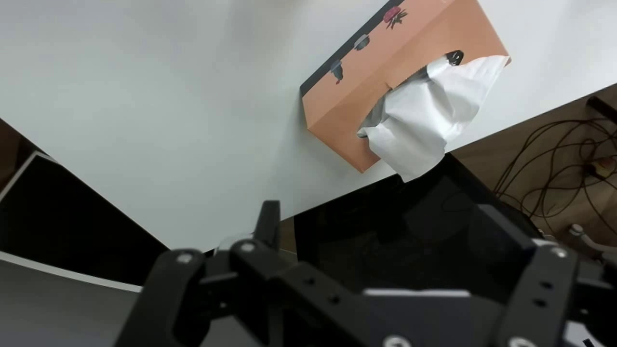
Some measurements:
> How much further away from here is the spot at pixel x=477, y=156 than the spot at pixel x=308, y=148? Reply in plain English.
The spot at pixel x=477, y=156 is more remote from the camera than the spot at pixel x=308, y=148 by 103.6 cm.
> How much further away from here is the spot at pixel x=279, y=120 than the wipe box at x=385, y=72? Reply in plain English.
The spot at pixel x=279, y=120 is more remote from the camera than the wipe box at x=385, y=72 by 17.2 cm.
> How much further away from here is the spot at pixel x=324, y=98 than the spot at pixel x=477, y=62? Reply in plain English.
The spot at pixel x=324, y=98 is more remote from the camera than the spot at pixel x=477, y=62 by 10.1 cm.
> How much further away from here is the spot at pixel x=555, y=224 than the spot at pixel x=120, y=190? Reply in plain English.
The spot at pixel x=555, y=224 is more remote from the camera than the spot at pixel x=120, y=190 by 140.8 cm.
> Distance between the wipe box at x=385, y=72 and the spot at pixel x=120, y=190 please
Reply in plain English.
Measured in 3D, the distance from the wipe box at x=385, y=72 to the spot at pixel x=120, y=190 is 51.7 cm.
